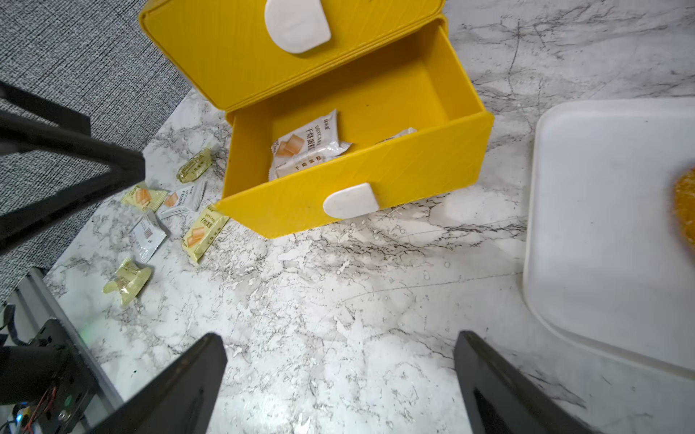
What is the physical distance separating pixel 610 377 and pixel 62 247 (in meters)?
0.930

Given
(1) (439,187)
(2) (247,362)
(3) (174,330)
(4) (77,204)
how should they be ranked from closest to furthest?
1. (4) (77,204)
2. (1) (439,187)
3. (2) (247,362)
4. (3) (174,330)

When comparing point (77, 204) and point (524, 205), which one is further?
point (524, 205)

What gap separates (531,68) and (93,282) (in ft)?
2.469

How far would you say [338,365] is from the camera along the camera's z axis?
0.767 feet

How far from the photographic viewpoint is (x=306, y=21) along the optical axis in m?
0.153

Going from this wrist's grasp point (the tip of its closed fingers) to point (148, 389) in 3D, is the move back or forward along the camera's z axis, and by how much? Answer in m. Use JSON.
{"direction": "back", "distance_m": 0.027}

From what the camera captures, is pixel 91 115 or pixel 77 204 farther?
pixel 91 115

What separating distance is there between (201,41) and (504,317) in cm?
30.2

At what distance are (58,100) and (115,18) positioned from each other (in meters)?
0.223

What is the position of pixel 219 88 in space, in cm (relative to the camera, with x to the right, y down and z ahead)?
(-9.2, -8.8, 18.8)

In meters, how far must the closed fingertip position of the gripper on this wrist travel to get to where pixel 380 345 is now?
0.155

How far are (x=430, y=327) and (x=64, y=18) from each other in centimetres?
86.7

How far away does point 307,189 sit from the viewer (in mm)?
167

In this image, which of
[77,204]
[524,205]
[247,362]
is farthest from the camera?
[247,362]

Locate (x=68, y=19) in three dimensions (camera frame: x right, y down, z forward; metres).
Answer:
(-0.575, -0.379, 0.516)

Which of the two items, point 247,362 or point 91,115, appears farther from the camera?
point 91,115

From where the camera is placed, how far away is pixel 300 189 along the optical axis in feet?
0.549

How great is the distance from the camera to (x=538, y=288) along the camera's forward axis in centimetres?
20.3

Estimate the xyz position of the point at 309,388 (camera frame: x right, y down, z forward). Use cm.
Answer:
(-2.8, 16.0, 23.4)

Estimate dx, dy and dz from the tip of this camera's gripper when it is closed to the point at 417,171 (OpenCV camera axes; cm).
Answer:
(5.3, -7.5, 6.8)

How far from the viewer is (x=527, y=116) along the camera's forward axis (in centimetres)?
27.9

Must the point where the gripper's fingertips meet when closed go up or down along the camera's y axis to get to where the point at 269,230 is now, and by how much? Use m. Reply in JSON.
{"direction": "up", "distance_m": 0.035}

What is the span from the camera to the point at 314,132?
0.801 ft

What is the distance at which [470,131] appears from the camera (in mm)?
138

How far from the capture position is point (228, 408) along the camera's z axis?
9.95 inches

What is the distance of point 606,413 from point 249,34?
13.16 inches
